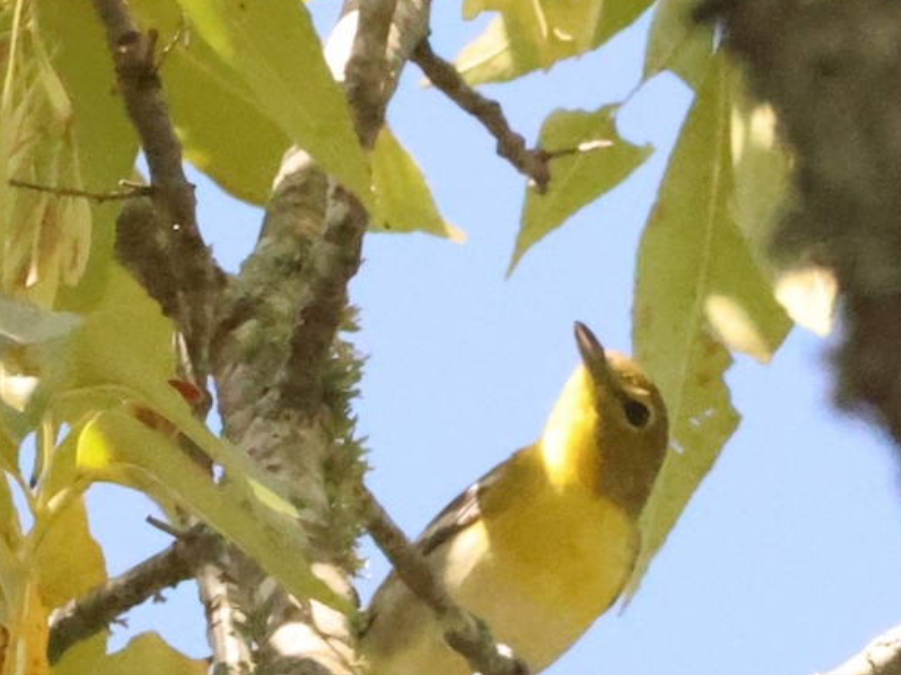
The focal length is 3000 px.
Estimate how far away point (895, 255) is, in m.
0.437
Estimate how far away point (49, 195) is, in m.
0.626
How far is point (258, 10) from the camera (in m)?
0.603
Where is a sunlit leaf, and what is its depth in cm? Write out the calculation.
Position in the image: (695, 307)
Opposite edges: (639, 582), (719, 62)
Apparent size = √((719 - 639)² + (582 - 62)²) = 526 px
True size ≈ 12.0 cm
Depth = focal length × true size / apparent size = 3000 × 12.0 / 526 = 68.4 cm
